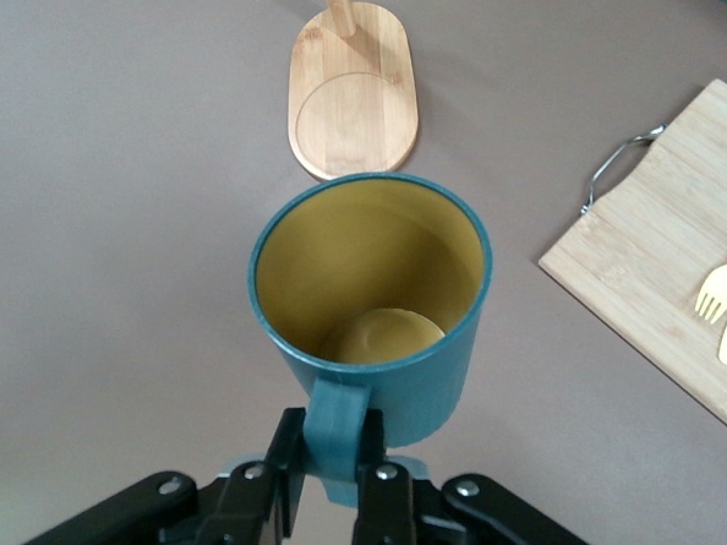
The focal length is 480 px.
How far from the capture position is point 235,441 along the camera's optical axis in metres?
0.448

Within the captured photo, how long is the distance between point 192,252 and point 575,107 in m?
0.418

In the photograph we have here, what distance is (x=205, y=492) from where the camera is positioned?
11.6cm

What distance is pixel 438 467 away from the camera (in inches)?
16.32

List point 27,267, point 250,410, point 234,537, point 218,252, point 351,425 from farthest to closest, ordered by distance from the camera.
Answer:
point 27,267 → point 218,252 → point 250,410 → point 351,425 → point 234,537

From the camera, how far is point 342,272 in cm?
21.8

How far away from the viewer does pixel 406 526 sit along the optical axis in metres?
0.091

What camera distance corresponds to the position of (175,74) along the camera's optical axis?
1.833 ft

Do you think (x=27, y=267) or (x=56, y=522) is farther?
(x=27, y=267)

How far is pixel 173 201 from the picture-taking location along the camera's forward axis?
0.519 m

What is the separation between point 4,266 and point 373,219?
0.534 metres

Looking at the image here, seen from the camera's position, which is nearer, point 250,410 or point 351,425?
point 351,425

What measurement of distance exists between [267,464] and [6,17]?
2.546ft

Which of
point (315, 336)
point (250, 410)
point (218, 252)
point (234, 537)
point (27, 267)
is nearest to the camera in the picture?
point (234, 537)

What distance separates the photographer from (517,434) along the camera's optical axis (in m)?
0.411

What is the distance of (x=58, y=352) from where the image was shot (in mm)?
499

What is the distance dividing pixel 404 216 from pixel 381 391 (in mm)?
75

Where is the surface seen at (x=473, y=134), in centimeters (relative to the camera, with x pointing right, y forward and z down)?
(11.1, 48.1, -14.0)

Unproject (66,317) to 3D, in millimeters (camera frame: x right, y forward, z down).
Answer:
(-321, 508, 49)

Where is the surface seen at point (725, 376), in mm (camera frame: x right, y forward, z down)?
(293, 382, 84)

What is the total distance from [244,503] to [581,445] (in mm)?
379

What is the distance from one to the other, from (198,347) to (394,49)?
372 mm
